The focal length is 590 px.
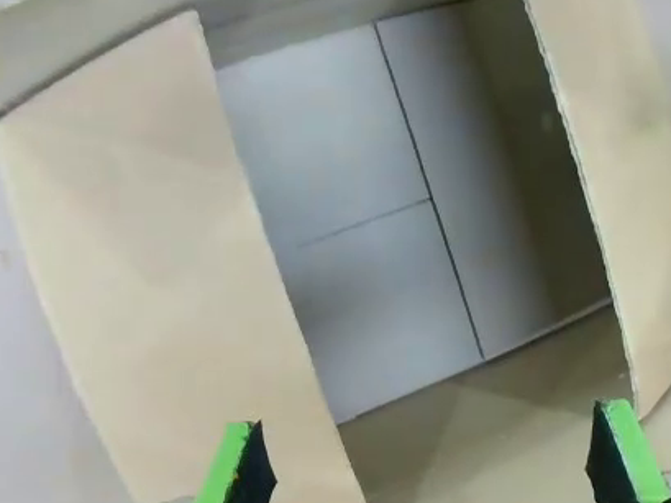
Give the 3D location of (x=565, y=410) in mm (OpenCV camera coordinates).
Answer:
(129, 90, 309)

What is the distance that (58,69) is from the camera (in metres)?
0.217

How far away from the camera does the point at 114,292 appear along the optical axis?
244 mm

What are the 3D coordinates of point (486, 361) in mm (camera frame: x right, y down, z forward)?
(105, 77, 402)

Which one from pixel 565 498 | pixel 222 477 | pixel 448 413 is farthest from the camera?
pixel 448 413

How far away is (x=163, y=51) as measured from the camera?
0.214 metres

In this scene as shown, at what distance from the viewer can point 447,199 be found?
0.383 m

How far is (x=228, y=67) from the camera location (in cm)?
35.4

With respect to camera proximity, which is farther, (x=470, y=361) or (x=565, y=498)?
(x=470, y=361)

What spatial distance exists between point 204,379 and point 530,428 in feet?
0.587

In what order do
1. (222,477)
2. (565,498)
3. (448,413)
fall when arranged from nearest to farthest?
(222,477)
(565,498)
(448,413)

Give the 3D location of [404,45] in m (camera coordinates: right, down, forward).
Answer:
(0.043, -0.135, 0.369)

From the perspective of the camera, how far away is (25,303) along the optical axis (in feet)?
1.146

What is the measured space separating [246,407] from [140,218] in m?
0.089

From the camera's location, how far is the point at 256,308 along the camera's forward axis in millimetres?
229

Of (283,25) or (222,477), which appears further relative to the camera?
(283,25)

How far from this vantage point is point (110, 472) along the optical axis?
1.209 feet

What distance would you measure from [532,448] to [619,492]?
0.194 m

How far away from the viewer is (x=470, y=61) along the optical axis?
14.87 inches

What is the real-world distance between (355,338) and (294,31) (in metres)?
0.196

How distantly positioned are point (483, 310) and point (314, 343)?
117mm

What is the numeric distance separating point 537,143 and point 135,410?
0.307 m
